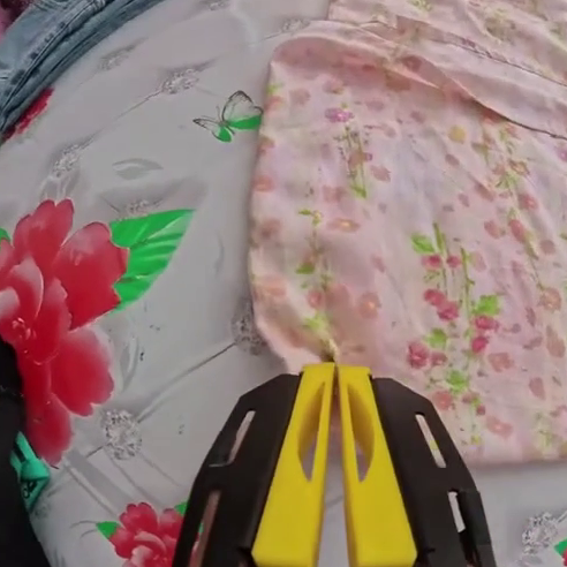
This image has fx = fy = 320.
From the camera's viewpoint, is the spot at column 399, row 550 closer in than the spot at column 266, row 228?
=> Yes.
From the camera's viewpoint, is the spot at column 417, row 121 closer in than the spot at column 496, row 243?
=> No.
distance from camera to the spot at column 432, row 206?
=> 7.7 inches.
